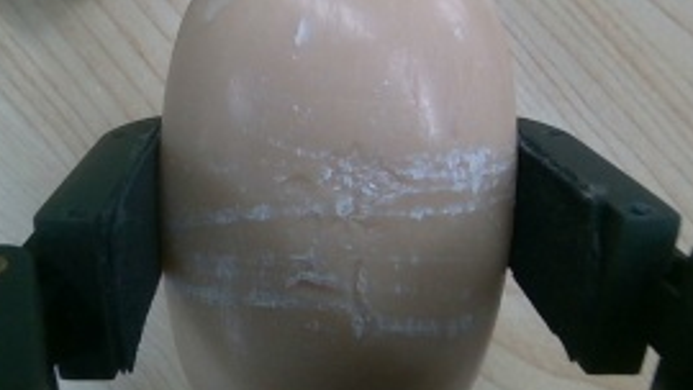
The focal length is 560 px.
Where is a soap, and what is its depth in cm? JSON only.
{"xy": [340, 114], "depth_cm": 7.8}
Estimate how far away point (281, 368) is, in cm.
8.3
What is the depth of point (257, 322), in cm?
8.3
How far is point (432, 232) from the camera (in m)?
0.080
